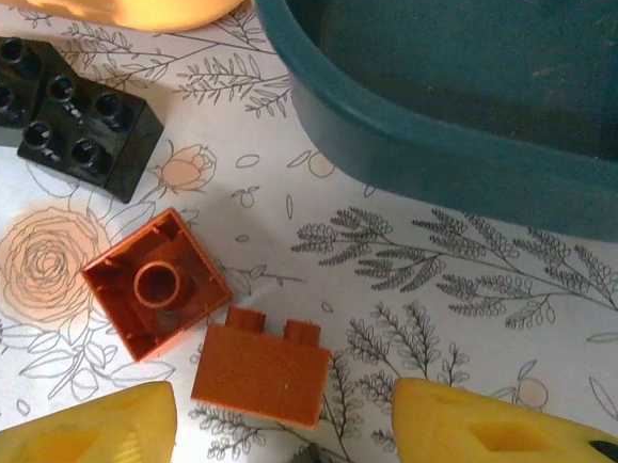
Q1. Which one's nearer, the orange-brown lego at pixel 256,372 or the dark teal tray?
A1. The orange-brown lego

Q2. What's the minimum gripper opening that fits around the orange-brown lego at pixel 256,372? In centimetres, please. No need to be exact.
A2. Approximately 2 cm

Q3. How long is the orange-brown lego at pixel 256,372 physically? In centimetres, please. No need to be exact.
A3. Approximately 3 cm

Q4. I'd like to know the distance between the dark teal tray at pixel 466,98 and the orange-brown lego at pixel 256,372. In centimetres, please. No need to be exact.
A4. Approximately 12 cm

